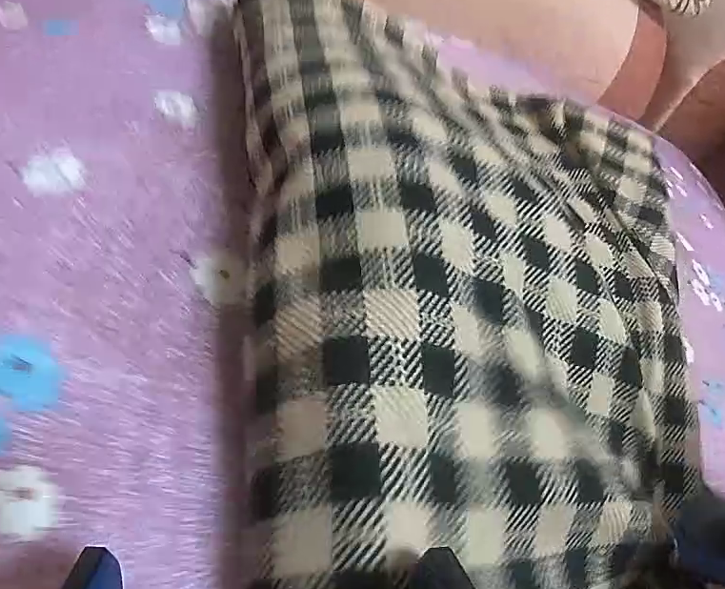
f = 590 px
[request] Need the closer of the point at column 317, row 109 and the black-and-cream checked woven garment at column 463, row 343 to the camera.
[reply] Pretty sure it's the black-and-cream checked woven garment at column 463, row 343.
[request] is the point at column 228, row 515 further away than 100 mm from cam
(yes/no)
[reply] yes
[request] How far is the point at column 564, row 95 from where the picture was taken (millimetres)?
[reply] About 613 mm.
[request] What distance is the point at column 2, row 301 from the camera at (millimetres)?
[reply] Somewhere near 158 mm.
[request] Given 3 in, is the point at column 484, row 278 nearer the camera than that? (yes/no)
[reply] no
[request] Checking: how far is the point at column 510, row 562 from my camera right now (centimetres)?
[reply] It's about 14.0 cm away.
